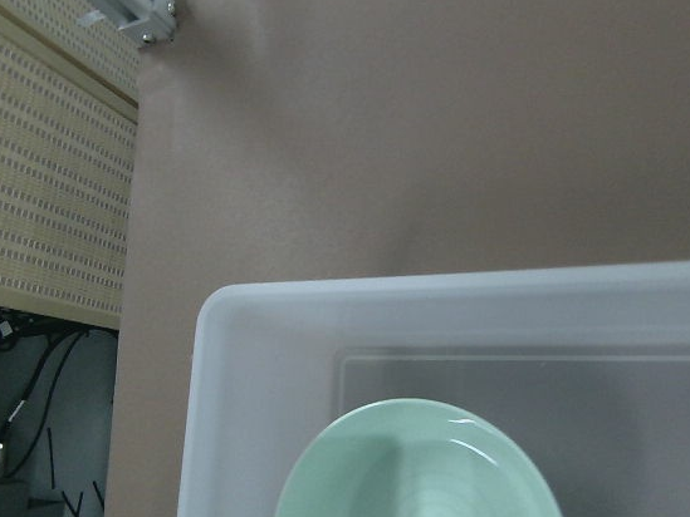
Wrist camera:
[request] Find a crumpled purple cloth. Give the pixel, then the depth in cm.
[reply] Crumpled purple cloth not found.
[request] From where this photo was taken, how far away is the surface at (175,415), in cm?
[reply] 33.8 centimetres.
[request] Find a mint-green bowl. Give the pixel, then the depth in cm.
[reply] (420,502), 26.8 centimetres
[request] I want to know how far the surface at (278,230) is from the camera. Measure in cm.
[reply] 33.8 centimetres.
